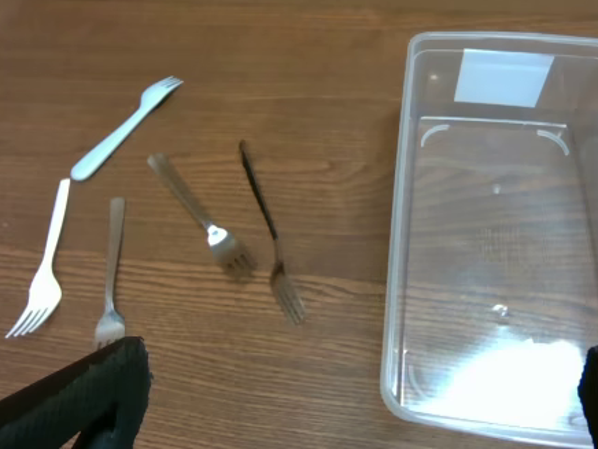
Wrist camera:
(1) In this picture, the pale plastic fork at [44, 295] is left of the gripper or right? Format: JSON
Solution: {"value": "left"}
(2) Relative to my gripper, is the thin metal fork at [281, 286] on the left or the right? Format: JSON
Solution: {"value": "left"}
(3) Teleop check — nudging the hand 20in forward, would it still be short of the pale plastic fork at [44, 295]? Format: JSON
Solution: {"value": false}
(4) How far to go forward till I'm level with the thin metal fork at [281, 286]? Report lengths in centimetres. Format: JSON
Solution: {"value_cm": 23.7}
